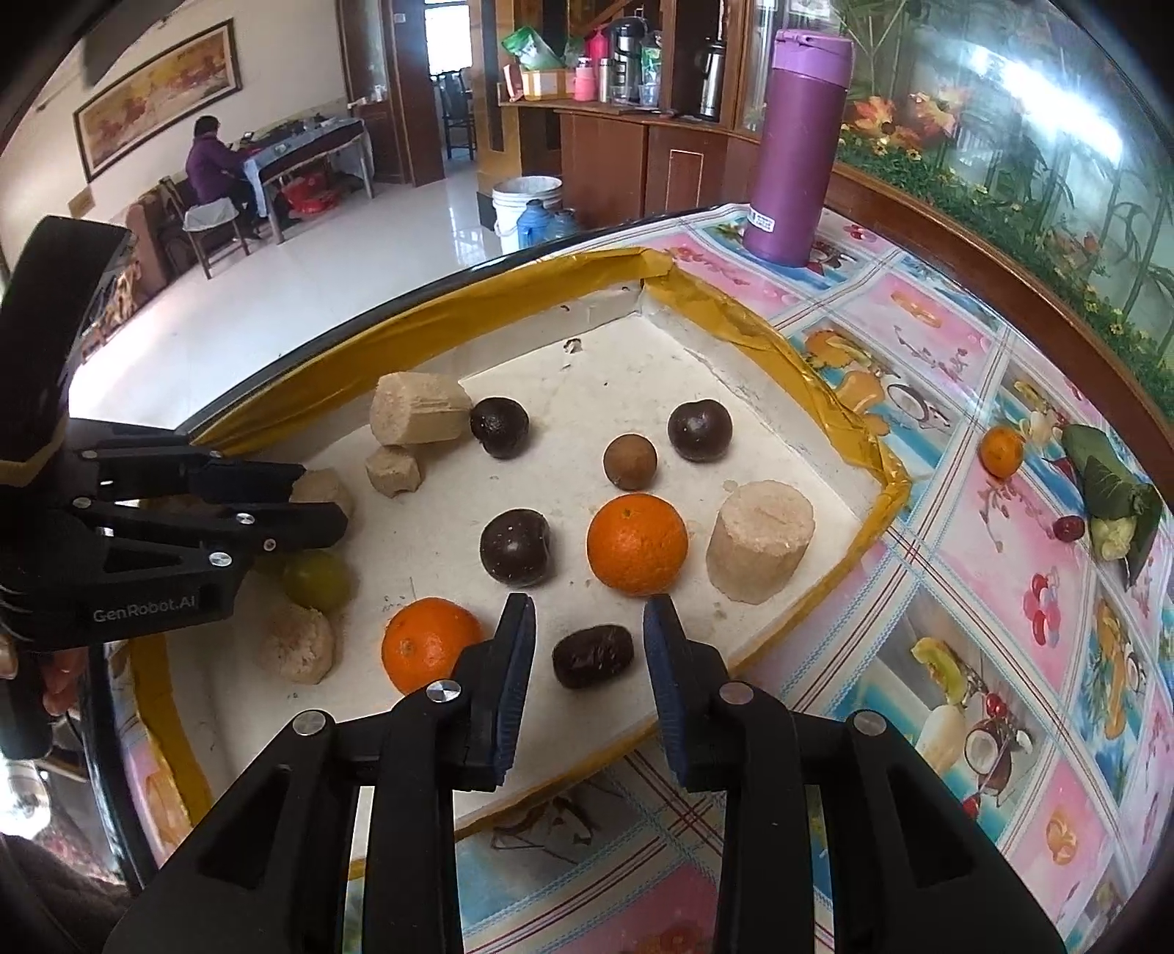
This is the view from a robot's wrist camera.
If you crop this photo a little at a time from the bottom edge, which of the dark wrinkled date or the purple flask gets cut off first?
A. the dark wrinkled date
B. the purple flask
A. the dark wrinkled date
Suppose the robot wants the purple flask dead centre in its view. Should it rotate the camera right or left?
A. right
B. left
A. right
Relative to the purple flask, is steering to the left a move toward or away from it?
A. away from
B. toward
A. away from
